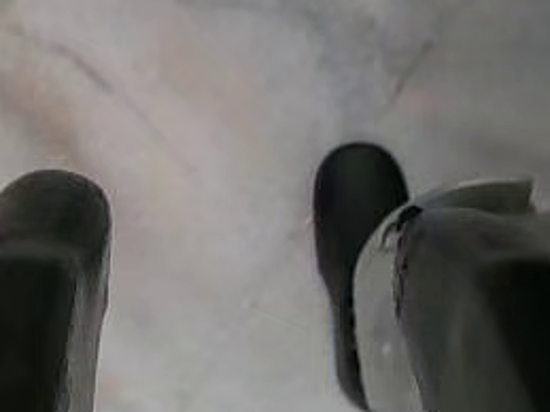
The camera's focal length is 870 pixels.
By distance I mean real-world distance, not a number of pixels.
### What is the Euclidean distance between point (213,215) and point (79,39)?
6.6 inches.

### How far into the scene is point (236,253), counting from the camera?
26.1 inches.

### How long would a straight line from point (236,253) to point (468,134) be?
7.7 inches.

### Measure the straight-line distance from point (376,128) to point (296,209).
3.4 inches.

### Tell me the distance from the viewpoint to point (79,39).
25.3 inches.

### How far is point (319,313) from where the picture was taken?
26.3 inches.

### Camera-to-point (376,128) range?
26.0 inches.

